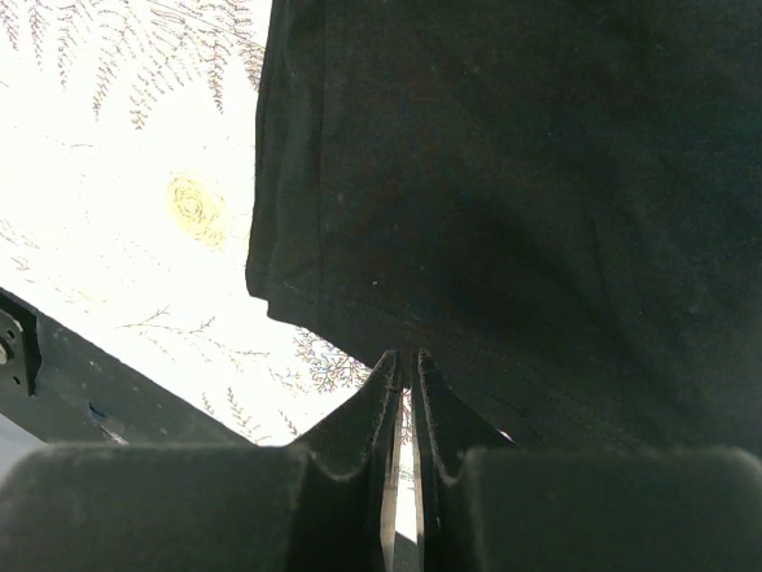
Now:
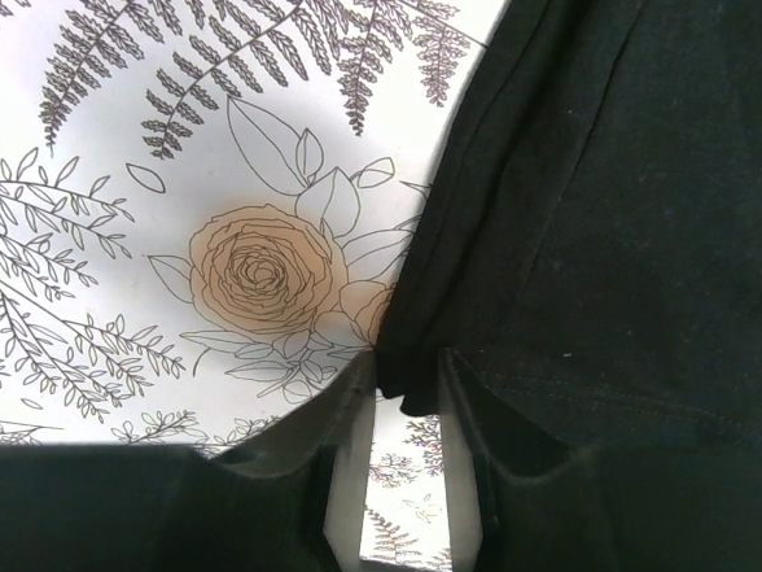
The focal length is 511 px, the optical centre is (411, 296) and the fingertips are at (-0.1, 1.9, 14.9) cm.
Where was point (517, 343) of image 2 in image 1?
[338, 269]
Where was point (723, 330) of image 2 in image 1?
[506, 274]
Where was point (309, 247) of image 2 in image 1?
[211, 190]
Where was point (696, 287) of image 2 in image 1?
[461, 226]
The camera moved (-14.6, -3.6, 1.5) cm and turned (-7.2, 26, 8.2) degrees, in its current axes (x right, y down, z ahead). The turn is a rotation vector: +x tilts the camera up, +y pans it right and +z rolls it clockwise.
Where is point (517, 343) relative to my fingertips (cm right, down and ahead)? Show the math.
Same point in image 1: (338, 269)
Lens distortion: small
Without the rotation = (338, 269) rotated by (7.2, -26, -8.2) degrees = (52, 223)
Disparity in x = 52 - 517 = -465 px
Pixels from centre = 52 - 411 = -359 px
Depth = (focal length × move right - pixels from centre × move ahead) / disparity = (511 × (-14.6) - (-359) × 1.5) / (-465) = (-7460.6 - (-538.5)) / (-465) = -6922.1 / (-465) = 14.9 cm
Right of the camera = (x - centre x) × depth / focal length = (517 - 411) × 14.9 / 511 = 3.1 cm
Down from the camera = (y - centre y) × depth / focal length = (343 - 296) × 14.9 / 511 = 1.4 cm
From the fingertips = (right, down, depth) - fingertips = (3.1, 1.4, 14.9) - (-0.1, 1.9, 14.9) = (3.2, -0.5, 0.0) cm
Between the fingers? maybe
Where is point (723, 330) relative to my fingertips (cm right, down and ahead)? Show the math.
Same point in image 1: (506, 274)
Lens distortion: small
Without the rotation = (506, 274) rotated by (7.2, -26, -8.2) degrees = (261, 210)
Disparity in x = 261 - 723 = -462 px
Pixels from centre = 261 - 411 = -150 px
Depth = (focal length × move right - pixels from centre × move ahead) / disparity = (511 × (-14.6) - (-150) × 1.5) / (-462) = (-7460.6 - (-225)) / (-462) = -7235.6 / (-462) = 15.7 cm
Right of the camera = (x - centre x) × depth / focal length = (723 - 411) × 15.7 / 511 = 9.6 cm
Down from the camera = (y - centre y) × depth / focal length = (330 - 296) × 15.7 / 511 = 1.0 cm
From the fingertips = (right, down, depth) - fingertips = (9.6, 1.0, 15.7) - (-0.1, 1.9, 14.9) = (9.7, -0.9, 0.8) cm
Between the fingers? no
